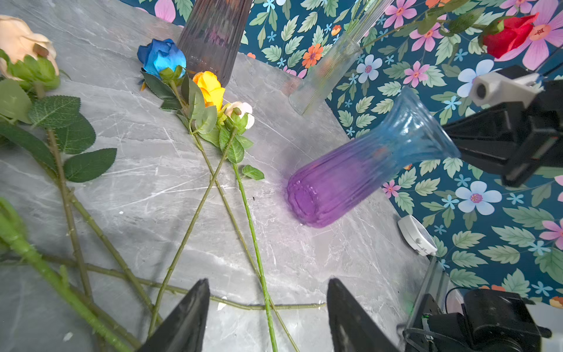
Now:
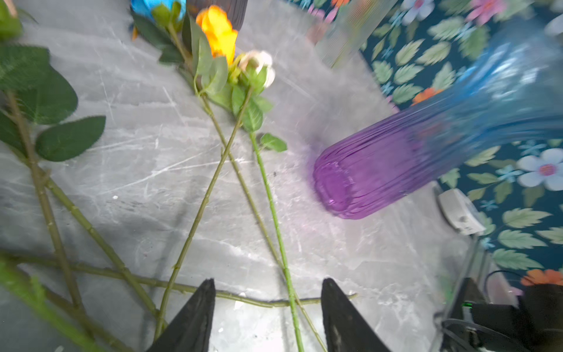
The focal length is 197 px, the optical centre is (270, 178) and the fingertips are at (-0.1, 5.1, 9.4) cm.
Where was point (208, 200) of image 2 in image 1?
[197, 217]
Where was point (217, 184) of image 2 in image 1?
[205, 205]
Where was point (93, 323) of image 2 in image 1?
[100, 312]
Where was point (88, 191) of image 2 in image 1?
[99, 207]
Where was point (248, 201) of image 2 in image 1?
[231, 220]
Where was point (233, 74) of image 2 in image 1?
[221, 119]
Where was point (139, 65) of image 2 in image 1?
[145, 110]
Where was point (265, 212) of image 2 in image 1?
[245, 229]
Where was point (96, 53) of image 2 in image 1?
[112, 101]
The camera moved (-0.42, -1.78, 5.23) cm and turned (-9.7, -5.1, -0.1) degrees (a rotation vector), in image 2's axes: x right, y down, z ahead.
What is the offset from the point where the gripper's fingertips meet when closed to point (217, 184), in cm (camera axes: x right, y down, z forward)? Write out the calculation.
In image 1: (205, 205)
Lens distortion: small, but non-square pixels can throw off triangulation
Estimated depth ≈ 21.4 cm
Right of the camera = (x - centre x) · depth / focal length = (217 - 270) · 21.4 / 197 = -5.8 cm
Down from the camera = (y - centre y) · depth / focal length = (184 - 178) · 21.4 / 197 = 0.7 cm
From the fingertips = (right, down, depth) - fingertips = (-5.8, 0.7, 21.4) - (-0.1, 5.1, 9.4) = (-5.7, -4.4, 12.0) cm
Between the fingers? no
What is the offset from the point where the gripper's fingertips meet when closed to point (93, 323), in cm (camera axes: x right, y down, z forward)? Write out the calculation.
In image 1: (100, 312)
Lens distortion: small
With the camera's turn undone = (100, 312) rotated by (9.7, 5.1, 0.1) degrees = (141, 261)
Parallax in y = 261 - 323 = -62 px
Pixels from centre = 261 - 178 = 83 px
Depth = (focal length · move down - pixels from centre · move ahead) / parallax = (197 · (-1.78) - 83 · 5.23) / (-62) = (-350.66 - 434.09) / (-62) = -784.75 / (-62) = 12.7 cm
Right of the camera ≈ -11.5 cm
Down from the camera ≈ 8.8 cm
From the fingertips = (right, down, depth) - fingertips = (-11.5, 8.8, 12.7) - (-0.1, 5.1, 9.4) = (-11.4, 3.7, 3.3) cm
Between the fingers? no
